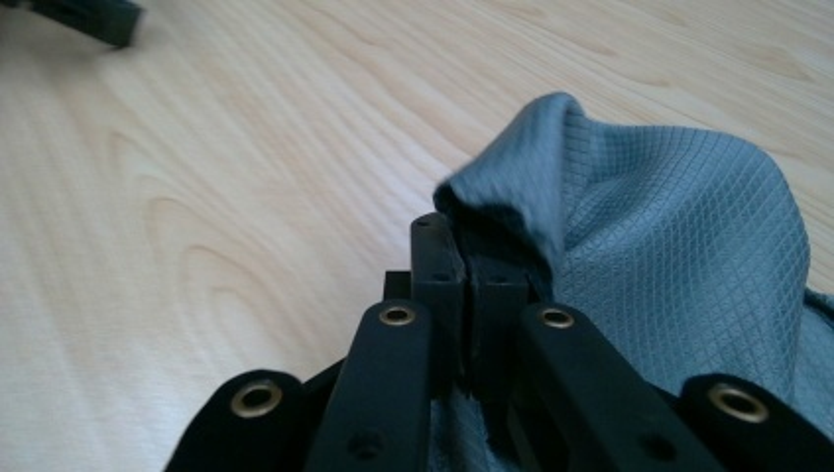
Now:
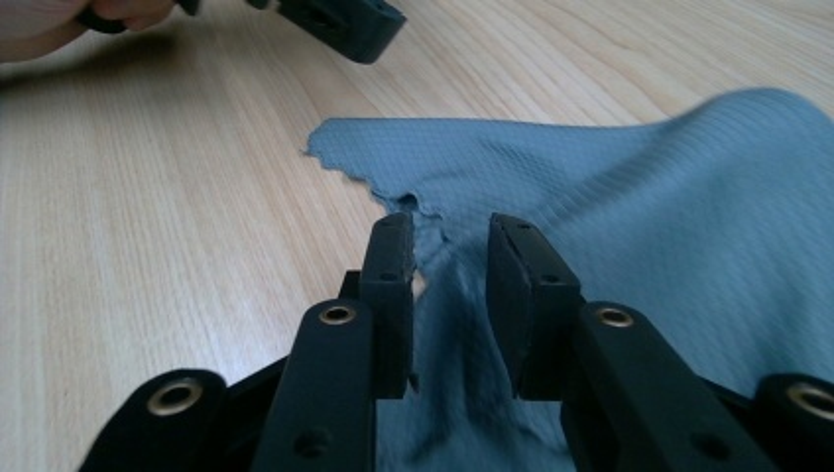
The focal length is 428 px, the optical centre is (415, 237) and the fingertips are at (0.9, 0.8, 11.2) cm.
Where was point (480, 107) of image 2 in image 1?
[234, 105]
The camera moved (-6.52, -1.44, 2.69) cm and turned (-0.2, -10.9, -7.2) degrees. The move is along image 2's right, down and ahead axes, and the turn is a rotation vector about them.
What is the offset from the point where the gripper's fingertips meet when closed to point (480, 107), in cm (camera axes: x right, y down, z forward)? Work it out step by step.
Match in image 1: (234, 105)
Lens distortion: small
Without the rotation = (234, 105) rotated by (0.2, 10.9, 7.2) degrees = (340, 95)
Shift in x = 340 − 480 = -140 px
Pixels from centre = 340 − 415 = -75 px
Depth = (focal length × move right − pixels from centre × move ahead) ÷ shift = (428 × (-6.52) − (-75) × 2.69) ÷ (-140) = (-2790.56 − (-201.75)) ÷ (-140) = -2588.81 ÷ (-140) = 18.5 cm
Right of the camera = (x − centre x) × depth ÷ focal length = (480 − 415) × 18.5 ÷ 428 = 2.8 cm
Down from the camera = (y − centre y) × depth ÷ focal length = (107 − 237) × 18.5 ÷ 428 = -5.6 cm
Offset = (right, down, depth) − fingertips = (2.8, -5.6, 18.5) − (0.9, 0.8, 11.2) = (1.9, -6.4, 7.3) cm
Between the fingers? no
